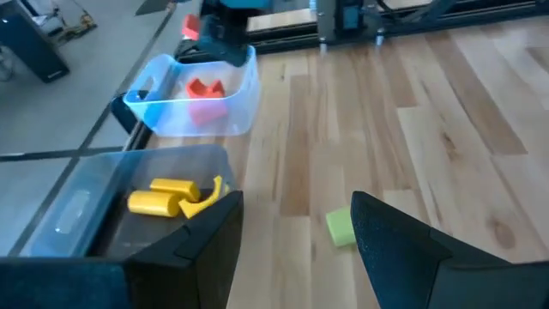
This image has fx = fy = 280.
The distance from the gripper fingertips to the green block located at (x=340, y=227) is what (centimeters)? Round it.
20
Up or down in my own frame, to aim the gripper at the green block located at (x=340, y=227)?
down
